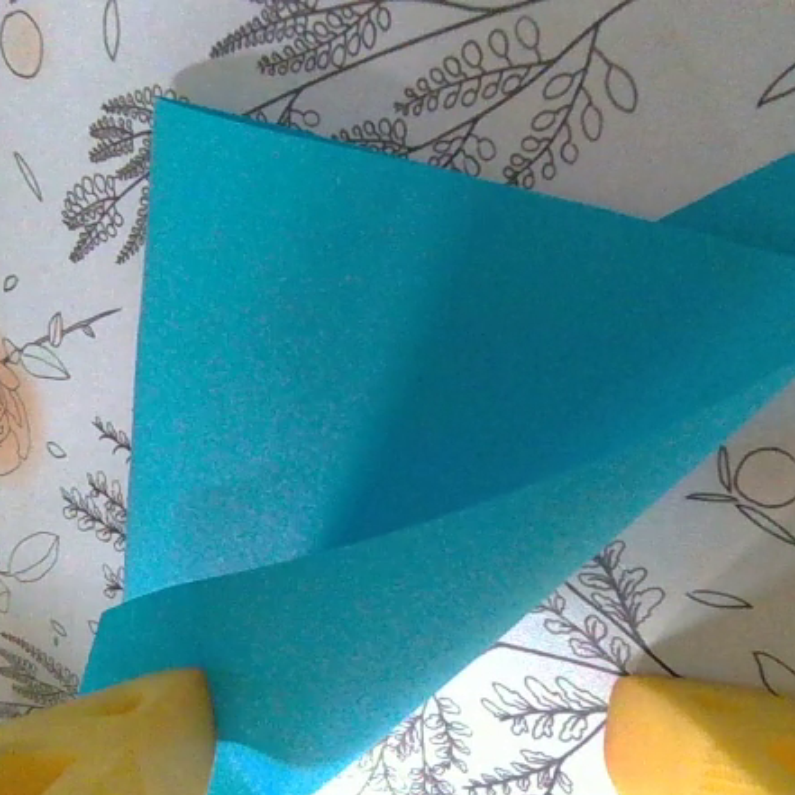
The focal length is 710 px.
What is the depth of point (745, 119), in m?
0.067
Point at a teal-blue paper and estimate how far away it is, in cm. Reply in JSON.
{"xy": [422, 379], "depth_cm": 8.5}
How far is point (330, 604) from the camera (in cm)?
9.2
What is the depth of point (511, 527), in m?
0.085
